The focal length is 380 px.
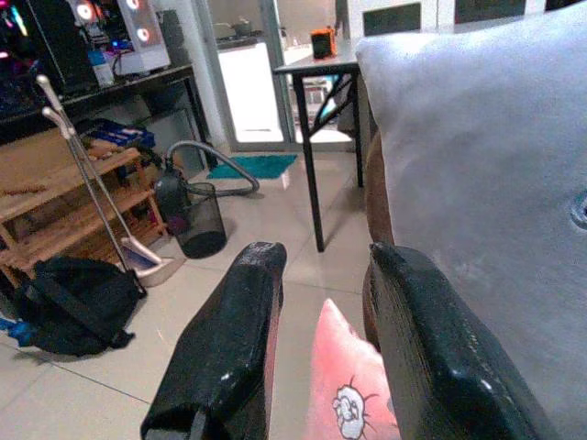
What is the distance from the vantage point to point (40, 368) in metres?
1.137

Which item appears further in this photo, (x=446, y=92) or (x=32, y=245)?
(x=32, y=245)

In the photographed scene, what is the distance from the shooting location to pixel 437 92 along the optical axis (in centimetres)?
25.3

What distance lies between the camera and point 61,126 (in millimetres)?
1073

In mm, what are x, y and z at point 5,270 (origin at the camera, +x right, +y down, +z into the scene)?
(-973, 161, 1225)

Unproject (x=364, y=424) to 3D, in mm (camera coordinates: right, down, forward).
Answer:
(99, 305, 558)

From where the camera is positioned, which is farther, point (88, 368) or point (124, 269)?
point (124, 269)

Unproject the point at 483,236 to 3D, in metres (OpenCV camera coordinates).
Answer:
(0.123, 0.009, 0.246)

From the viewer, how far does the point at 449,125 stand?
0.248m

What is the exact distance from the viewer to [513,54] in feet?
0.724

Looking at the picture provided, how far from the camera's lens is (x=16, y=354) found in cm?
120.3

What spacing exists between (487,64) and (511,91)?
0.95 inches

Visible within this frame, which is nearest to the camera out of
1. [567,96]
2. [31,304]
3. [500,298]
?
[567,96]

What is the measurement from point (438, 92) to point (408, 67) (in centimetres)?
3.6

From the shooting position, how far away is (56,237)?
4.216 feet

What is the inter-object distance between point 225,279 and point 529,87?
0.719ft

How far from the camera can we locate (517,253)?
230mm

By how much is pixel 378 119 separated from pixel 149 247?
149.6 cm

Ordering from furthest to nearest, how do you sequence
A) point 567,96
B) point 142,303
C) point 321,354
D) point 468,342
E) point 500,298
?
point 142,303 → point 321,354 → point 500,298 → point 567,96 → point 468,342

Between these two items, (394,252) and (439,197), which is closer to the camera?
(394,252)

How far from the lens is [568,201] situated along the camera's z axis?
0.206m

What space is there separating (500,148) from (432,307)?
0.197 meters

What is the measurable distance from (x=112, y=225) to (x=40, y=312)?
0.419 m
